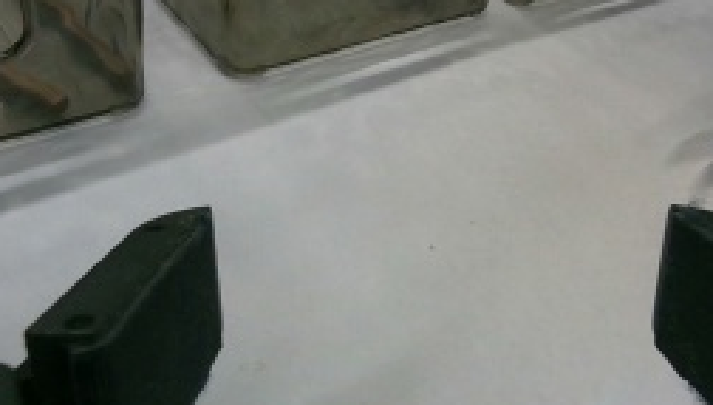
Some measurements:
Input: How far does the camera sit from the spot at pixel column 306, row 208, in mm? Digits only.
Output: 197
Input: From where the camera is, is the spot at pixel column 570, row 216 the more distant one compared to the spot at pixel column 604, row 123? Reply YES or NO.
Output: NO.
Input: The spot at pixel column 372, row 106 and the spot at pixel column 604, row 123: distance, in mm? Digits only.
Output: 108
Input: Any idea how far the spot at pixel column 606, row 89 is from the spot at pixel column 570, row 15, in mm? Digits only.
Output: 66
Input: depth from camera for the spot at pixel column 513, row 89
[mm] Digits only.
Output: 269
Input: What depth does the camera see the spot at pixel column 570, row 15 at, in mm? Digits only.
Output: 331
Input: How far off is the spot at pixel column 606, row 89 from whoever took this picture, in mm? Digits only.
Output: 287
